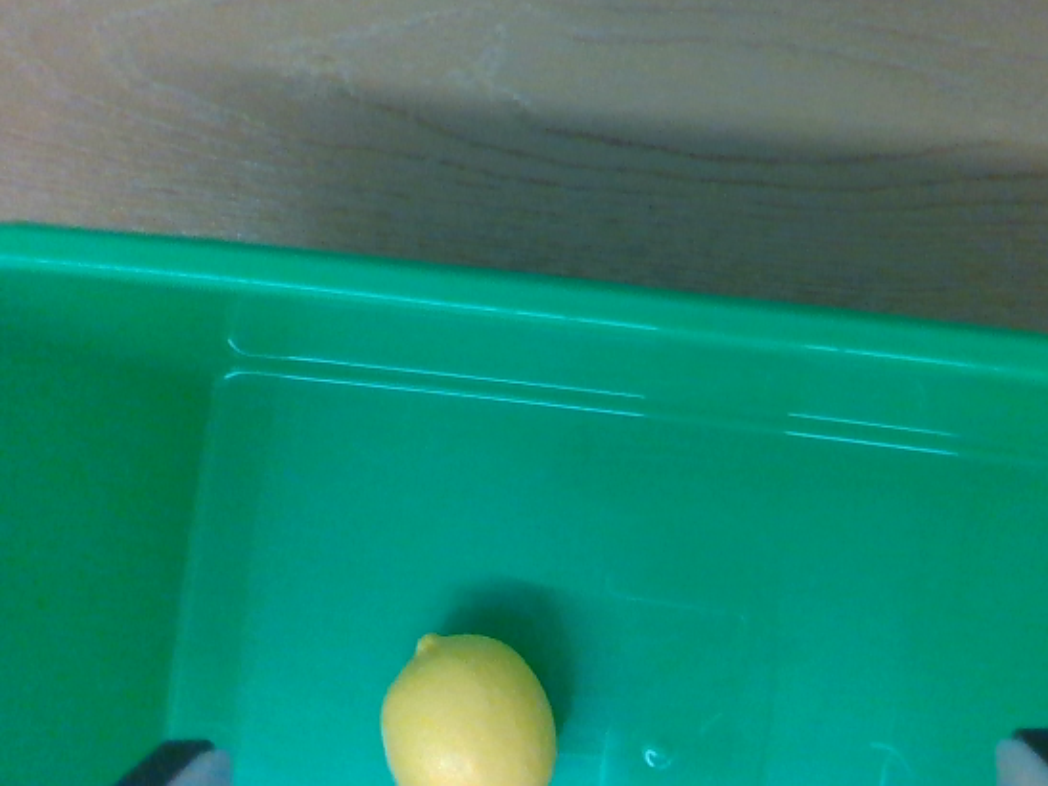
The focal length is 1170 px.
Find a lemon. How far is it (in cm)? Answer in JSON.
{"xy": [466, 708], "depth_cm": 36.0}
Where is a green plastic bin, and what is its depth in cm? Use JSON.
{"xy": [786, 545], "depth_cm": 40.6}
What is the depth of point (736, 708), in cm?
40.5
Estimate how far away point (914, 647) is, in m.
0.403
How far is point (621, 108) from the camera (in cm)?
42.2
